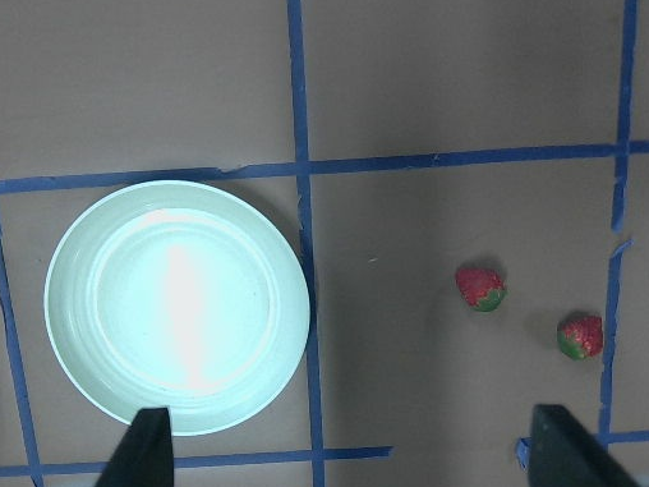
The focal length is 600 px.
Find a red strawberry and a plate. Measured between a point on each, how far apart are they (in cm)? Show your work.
Red strawberry: pixel (482, 286), depth ≈ 44.2 cm
Plate: pixel (178, 308), depth ≈ 46.5 cm
Gap in the image plane ≈ 23.0 cm
Depth gap = 46.5 - 44.2 = 2.3 cm
Straight-line distance = √(gap in the image plane² + depth gap²) = √(23.0² + 2.3²) = 23.1 cm
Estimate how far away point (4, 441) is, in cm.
49.7
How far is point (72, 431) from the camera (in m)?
0.495
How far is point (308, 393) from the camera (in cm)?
48.9
